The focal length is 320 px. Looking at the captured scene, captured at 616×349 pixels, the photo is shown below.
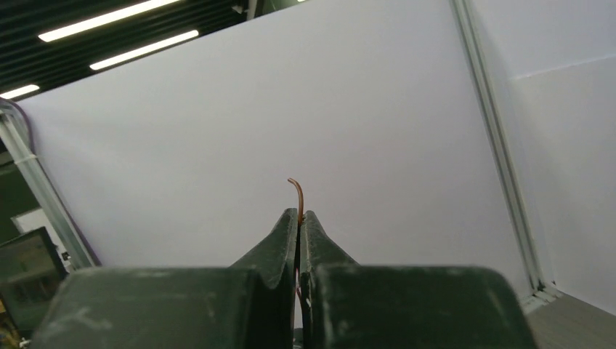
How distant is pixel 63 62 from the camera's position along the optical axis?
2.390m

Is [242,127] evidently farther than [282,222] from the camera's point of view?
Yes

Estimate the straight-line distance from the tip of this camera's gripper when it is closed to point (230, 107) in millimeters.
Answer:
596

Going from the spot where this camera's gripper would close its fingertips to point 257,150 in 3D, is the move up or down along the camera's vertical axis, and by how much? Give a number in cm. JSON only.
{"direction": "up", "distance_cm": 8.1}

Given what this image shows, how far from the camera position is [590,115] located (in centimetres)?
62.4

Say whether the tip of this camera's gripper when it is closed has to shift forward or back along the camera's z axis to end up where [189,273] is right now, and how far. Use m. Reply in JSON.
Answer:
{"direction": "back", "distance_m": 0.115}

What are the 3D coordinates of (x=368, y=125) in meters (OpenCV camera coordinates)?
(0.158, -0.130, 0.771)

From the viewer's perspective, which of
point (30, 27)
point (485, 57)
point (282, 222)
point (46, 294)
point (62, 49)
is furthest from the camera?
point (62, 49)

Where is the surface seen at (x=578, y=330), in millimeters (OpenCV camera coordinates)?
(638, 353, 725)

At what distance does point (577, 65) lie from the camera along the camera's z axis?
611mm

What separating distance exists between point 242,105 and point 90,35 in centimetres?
225.4

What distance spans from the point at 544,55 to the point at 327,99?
470 mm

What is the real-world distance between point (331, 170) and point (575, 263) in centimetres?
66.3

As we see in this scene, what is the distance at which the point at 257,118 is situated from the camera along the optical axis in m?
0.711

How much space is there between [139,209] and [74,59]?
2440 mm

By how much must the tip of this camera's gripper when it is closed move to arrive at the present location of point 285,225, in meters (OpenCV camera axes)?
(-0.004, 0.000, -0.031)

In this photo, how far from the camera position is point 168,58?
0.657 m

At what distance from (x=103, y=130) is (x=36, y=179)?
0.155m

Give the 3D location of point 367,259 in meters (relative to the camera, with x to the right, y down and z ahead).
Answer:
(0.163, 0.210, 0.811)

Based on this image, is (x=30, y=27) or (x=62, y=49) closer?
(x=30, y=27)

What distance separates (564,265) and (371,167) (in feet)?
1.904

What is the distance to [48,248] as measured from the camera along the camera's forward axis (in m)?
0.534

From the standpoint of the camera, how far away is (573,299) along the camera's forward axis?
80.4 cm

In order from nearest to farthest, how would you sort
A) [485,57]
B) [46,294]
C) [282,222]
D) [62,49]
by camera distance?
[282,222]
[46,294]
[485,57]
[62,49]

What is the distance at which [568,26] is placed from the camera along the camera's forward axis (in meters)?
0.602

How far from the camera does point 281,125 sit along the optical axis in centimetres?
72.4

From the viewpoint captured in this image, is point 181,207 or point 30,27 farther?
point 30,27
